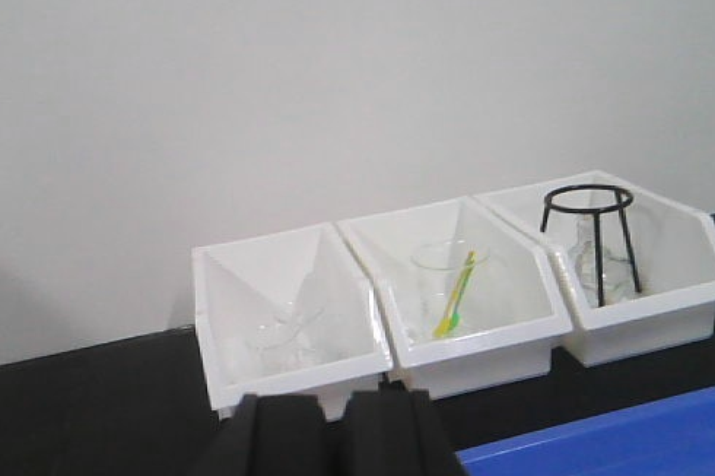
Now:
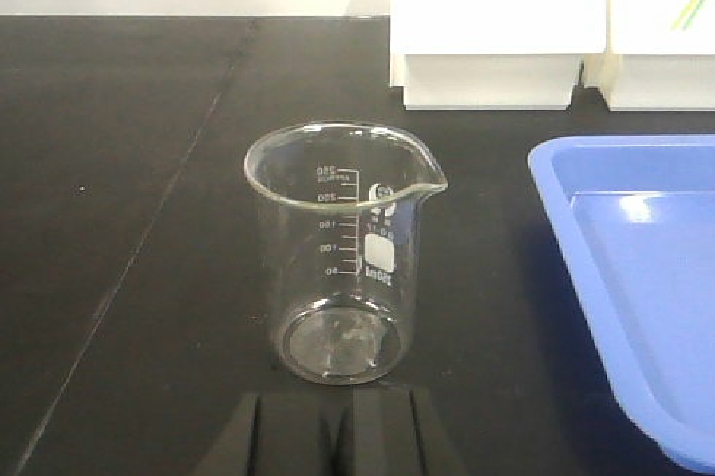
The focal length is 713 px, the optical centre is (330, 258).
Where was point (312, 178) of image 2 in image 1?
out of view
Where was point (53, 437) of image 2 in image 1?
out of view
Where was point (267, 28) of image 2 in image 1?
[93, 361]
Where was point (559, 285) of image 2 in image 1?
out of view
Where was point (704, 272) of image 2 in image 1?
out of view
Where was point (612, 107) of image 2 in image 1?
hidden
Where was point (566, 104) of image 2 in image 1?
hidden
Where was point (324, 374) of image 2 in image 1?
out of view
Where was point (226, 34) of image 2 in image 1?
[53, 379]
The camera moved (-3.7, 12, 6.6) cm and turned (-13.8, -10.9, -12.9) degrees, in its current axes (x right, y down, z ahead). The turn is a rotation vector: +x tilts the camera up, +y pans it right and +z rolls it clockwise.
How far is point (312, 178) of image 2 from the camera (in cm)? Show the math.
Same point in image 1: out of view, so can't triangulate
Estimated depth ≈ 32.8 cm
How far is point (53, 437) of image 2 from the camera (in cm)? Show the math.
Same point in image 1: out of view, so can't triangulate
Estimated depth ≈ 30.2 cm
